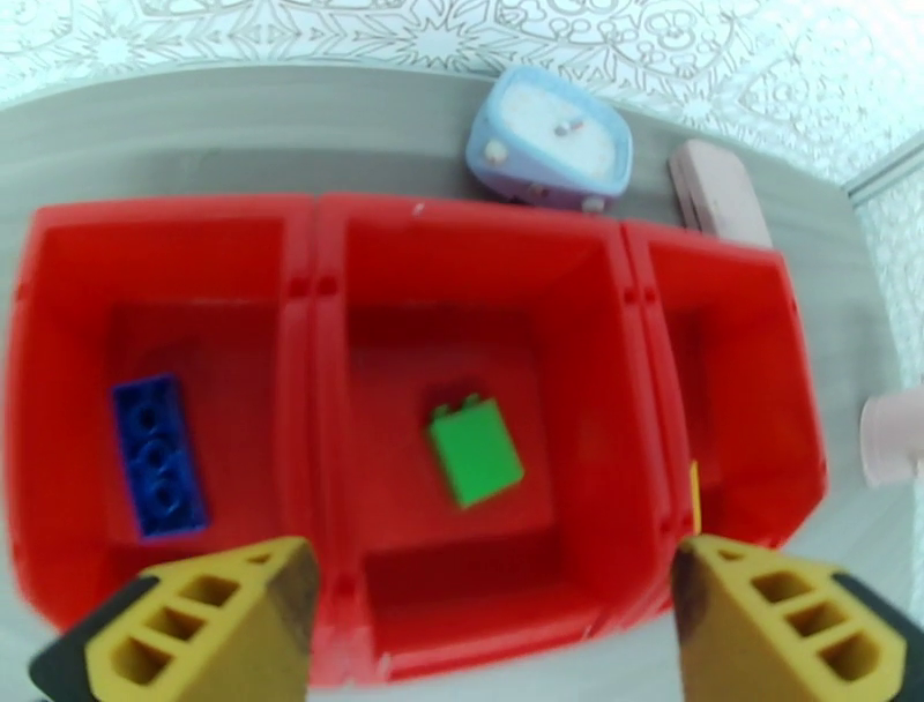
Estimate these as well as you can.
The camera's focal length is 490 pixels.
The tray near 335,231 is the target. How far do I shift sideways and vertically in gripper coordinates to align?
4.9 cm left, 4.7 cm up
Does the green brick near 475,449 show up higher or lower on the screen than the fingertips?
higher
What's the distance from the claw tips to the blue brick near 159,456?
14.9 cm
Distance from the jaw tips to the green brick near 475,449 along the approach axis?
10.1 cm
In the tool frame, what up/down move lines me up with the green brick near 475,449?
5.2 cm down
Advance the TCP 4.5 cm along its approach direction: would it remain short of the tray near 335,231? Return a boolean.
true
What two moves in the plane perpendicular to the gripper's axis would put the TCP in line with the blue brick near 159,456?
13.3 cm left, 3.0 cm down
